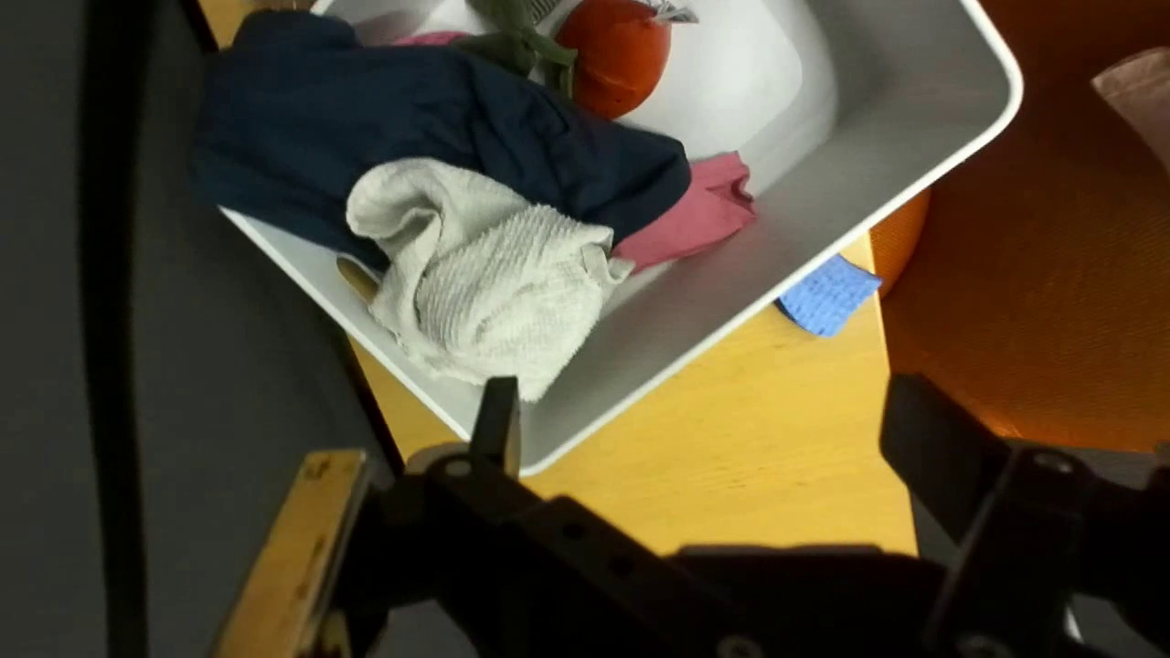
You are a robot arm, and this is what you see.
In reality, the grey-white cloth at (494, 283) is 170 mm wide.
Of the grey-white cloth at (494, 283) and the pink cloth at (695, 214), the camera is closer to the grey-white cloth.
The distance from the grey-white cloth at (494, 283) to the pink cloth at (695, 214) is 166 mm.
